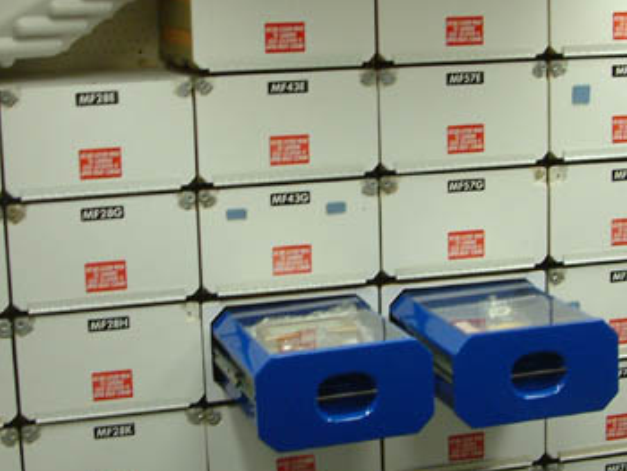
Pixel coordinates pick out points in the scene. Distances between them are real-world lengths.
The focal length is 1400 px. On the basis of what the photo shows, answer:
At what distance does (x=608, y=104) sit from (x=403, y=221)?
948 mm

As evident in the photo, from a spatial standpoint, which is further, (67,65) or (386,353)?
(67,65)

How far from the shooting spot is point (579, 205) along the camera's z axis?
5548 millimetres

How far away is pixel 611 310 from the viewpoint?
5.67 meters

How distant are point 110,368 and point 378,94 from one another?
56.4 inches

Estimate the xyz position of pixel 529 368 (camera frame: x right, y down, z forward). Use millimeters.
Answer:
(760, 467, 4891)

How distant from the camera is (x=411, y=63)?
532cm

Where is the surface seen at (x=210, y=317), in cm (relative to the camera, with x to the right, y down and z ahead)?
(-39, 31, 529)

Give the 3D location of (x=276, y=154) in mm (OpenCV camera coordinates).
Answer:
(-134, -298, 5243)

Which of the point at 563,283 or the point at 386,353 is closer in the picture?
the point at 386,353

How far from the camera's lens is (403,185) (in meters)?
5.36

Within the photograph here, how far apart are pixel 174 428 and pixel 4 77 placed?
151 centimetres

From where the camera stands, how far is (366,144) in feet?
17.4

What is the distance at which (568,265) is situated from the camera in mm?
5581

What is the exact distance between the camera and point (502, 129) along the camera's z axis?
5.43 meters

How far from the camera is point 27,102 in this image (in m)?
5.02

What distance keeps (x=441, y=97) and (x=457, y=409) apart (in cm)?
128

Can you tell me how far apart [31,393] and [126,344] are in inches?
15.1

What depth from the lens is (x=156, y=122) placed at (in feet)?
16.8

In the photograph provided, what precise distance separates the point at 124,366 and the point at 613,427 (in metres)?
2.04
